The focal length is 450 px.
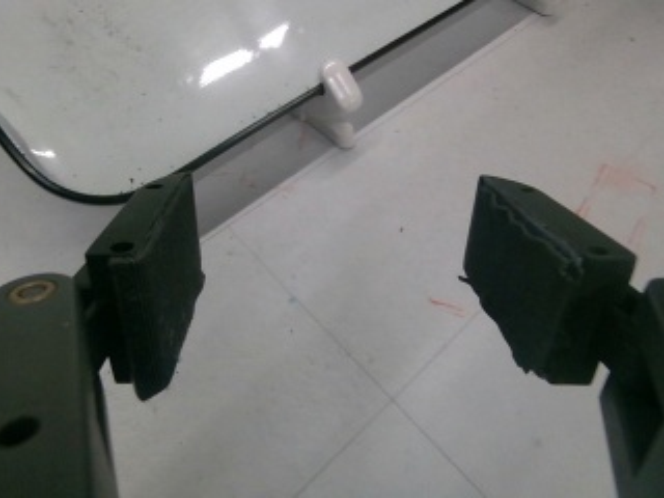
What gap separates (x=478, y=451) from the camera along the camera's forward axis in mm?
144

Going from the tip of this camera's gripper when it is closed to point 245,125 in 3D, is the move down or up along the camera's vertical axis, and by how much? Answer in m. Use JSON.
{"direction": "up", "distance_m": 0.043}

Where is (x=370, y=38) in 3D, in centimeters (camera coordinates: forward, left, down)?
(19.9, -1.7, -9.3)

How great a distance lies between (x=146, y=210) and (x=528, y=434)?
0.135 meters

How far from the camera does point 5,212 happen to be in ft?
0.593

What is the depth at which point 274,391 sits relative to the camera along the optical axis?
0.149 metres

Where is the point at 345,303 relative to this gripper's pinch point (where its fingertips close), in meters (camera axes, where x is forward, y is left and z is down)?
(0.061, -0.006, 0.025)

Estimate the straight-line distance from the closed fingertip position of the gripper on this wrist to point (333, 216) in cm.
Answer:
8.3

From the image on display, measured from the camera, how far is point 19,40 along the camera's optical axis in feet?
0.438

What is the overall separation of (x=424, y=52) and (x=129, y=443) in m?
0.237

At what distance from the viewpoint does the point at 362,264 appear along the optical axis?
0.178 meters

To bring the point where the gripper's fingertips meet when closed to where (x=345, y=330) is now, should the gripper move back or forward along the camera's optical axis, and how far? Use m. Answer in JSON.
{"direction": "forward", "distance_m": 0.055}

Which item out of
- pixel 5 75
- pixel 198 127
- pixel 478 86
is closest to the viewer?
pixel 5 75

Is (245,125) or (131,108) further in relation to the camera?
(245,125)

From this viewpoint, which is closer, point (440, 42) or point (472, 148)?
point (472, 148)

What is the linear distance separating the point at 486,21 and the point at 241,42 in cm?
17.5

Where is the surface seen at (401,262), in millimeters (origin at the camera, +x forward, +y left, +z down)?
(180, -27, 5)

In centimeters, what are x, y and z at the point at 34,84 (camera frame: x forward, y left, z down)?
(13.6, 9.4, -5.2)

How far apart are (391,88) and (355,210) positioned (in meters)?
0.083

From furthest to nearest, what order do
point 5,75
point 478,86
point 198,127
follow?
point 478,86 > point 198,127 > point 5,75

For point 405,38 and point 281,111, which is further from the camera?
point 405,38

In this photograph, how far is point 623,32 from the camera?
0.276m

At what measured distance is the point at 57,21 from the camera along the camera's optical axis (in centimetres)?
13.8

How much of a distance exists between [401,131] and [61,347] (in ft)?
0.614

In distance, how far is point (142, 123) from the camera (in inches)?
5.98

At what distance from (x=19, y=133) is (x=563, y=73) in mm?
259

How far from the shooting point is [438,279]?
17.8 centimetres
